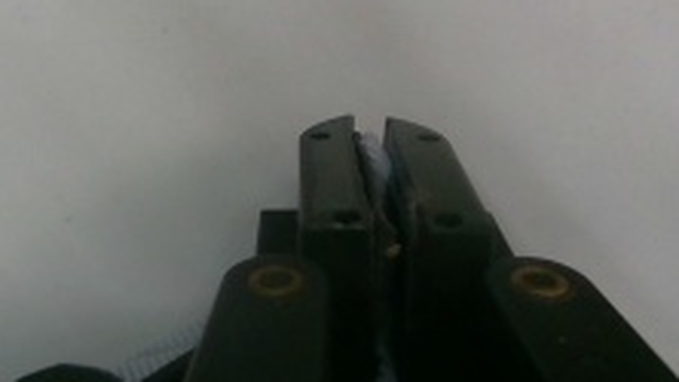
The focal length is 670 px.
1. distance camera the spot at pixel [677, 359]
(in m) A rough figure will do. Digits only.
0.12
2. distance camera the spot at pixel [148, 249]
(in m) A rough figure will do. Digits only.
0.11
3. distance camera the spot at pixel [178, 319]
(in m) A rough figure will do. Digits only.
0.09
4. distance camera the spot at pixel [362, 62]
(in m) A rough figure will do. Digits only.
0.13
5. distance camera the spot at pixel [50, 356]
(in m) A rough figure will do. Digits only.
0.08
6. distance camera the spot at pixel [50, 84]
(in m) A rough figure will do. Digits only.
0.11
